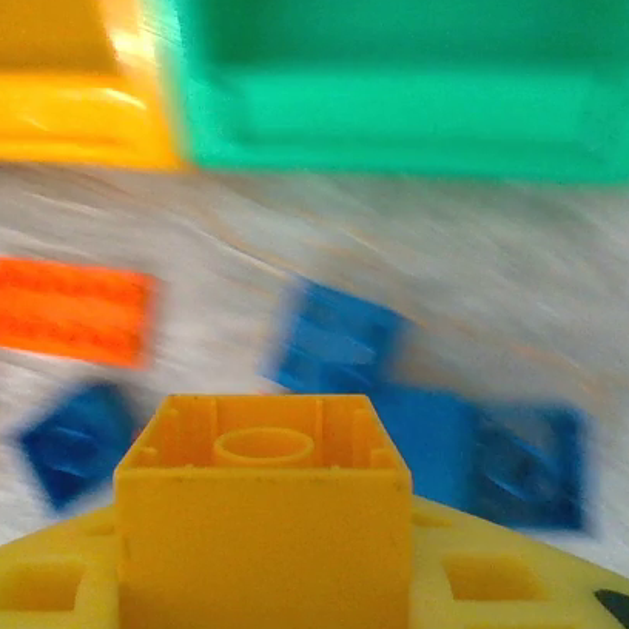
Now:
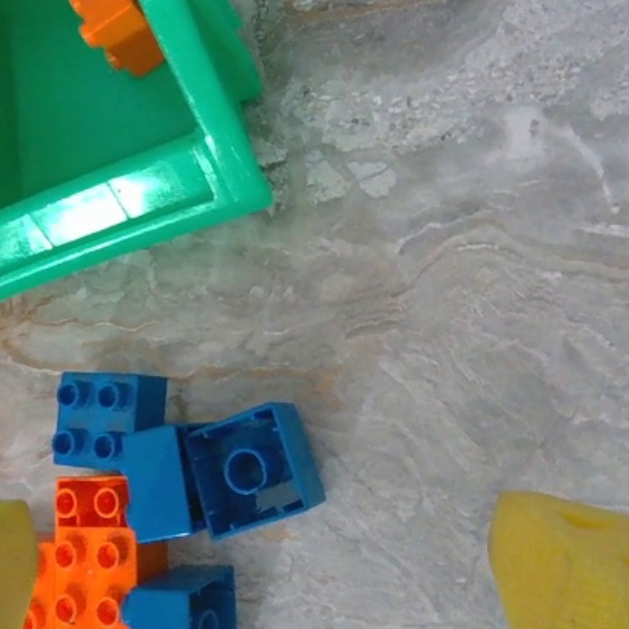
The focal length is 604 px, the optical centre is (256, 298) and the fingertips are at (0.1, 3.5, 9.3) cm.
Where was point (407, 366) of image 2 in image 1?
out of view
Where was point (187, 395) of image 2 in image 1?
[425, 346]
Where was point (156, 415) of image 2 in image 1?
[390, 357]
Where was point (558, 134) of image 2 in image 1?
out of view
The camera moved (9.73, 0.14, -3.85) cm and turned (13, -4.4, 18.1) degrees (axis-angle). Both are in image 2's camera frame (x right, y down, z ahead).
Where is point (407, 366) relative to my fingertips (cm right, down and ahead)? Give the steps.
Match in image 1: out of view, so can't triangulate
Estimated depth ≈ 18.4 cm
Right of the camera = (x - centre x) * depth / focal length = (407 - 256) * 18.4 / 604 = 4.6 cm
Down from the camera = (y - centre y) * depth / focal length = (366 - 298) * 18.4 / 604 = 2.1 cm
From the fingertips = (right, down, depth) - fingertips = (4.6, 2.1, 18.4) - (0.1, 3.5, 9.3) = (4.5, -1.4, 9.1) cm
Between the fingers? no
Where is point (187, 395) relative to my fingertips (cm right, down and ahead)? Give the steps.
Match in image 1: (425, 346)
Lens distortion: small
With the camera's turn undone = (425, 346) rotated by (-13, 4.4, -18.1) degrees = (512, 422)
Shift in x = 512 - 187 = 325 px
Pixels from centre = 512 - 256 = 256 px
Depth = (focal length * move right - pixels from centre * move ahead) / shift = (604 * 9.73 - 256 * (-3.85)) / 325 = (5876.92 - (-985.6)) / 325 = 6862.52 / 325 = 21.1 cm
Right of the camera = (x - centre x) * depth / focal length = (187 - 256) * 21.1 / 604 = -2.4 cm
Down from the camera = (y - centre y) * depth / focal length = (395 - 298) * 21.1 / 604 = 3.4 cm
From the fingertips = (right, down, depth) - fingertips = (-2.4, 3.4, 21.1) - (0.1, 3.5, 9.3) = (-2.5, -0.1, 11.8) cm
Between the fingers? no
